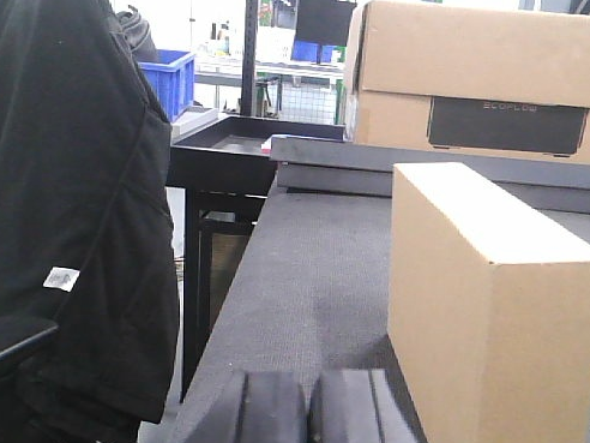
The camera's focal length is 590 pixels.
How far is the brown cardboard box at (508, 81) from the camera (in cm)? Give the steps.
Real span ≈ 21.5 cm
Opposite edges: (502, 155), (514, 11)
Span in pixels = √((514 − 502)² + (155 − 11)²) = 144 px
Depth = focal length × real span ÷ span in pixels = 590 × 21.5 ÷ 144 = 88.1 cm
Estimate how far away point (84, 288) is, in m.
0.786
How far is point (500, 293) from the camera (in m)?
0.257
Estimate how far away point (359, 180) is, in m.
0.946
